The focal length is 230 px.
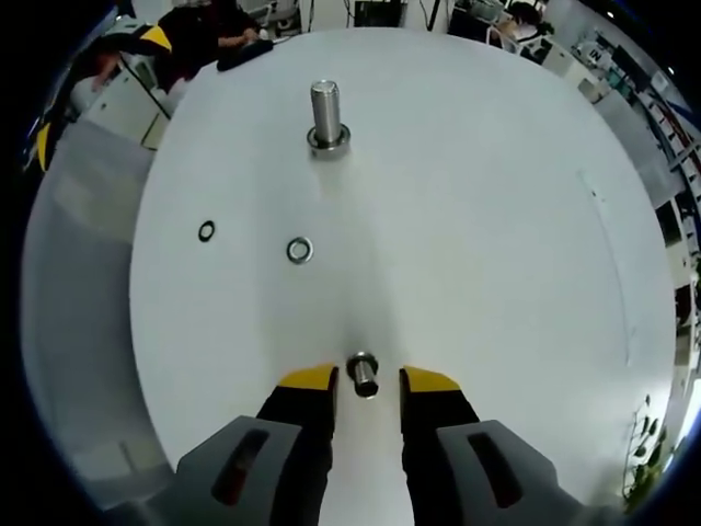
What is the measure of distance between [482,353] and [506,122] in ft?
0.90

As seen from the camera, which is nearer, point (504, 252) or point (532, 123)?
point (504, 252)

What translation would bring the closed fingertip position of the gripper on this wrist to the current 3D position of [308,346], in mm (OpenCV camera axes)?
(-37, -11, 18)

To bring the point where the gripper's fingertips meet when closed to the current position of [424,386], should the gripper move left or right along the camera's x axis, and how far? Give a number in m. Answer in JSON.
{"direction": "right", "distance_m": 0.023}

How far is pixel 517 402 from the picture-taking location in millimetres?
132

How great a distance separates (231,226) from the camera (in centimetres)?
16.4

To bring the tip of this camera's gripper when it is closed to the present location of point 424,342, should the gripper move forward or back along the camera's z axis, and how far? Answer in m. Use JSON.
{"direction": "forward", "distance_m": 0.020}

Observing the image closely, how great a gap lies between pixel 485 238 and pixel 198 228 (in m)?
0.24

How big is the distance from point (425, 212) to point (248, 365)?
171 mm

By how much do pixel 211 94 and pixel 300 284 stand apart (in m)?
0.33

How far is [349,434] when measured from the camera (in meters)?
0.13

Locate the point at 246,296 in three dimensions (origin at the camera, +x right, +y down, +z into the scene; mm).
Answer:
(-79, 20, 151)

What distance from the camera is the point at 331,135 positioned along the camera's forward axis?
0.16 m

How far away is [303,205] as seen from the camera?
0.17 meters

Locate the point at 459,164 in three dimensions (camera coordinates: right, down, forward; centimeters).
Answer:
(9.2, -9.4, 18.3)

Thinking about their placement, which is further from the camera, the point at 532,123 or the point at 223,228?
the point at 532,123

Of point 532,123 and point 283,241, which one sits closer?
point 283,241

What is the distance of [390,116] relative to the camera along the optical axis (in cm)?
19.7

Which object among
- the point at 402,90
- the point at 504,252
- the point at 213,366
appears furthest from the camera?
the point at 402,90

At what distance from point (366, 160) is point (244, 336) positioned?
16.6cm

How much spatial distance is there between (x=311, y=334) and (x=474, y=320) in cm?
11.4

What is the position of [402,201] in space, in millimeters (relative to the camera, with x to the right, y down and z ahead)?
(34, -52, 171)

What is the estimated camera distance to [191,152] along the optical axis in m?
0.19

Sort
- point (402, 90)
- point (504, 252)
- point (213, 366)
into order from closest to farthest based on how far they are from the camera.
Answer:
point (213, 366)
point (504, 252)
point (402, 90)

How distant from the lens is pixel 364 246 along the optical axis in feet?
0.53

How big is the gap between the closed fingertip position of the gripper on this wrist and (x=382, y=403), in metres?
0.03

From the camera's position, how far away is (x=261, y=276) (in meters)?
0.15
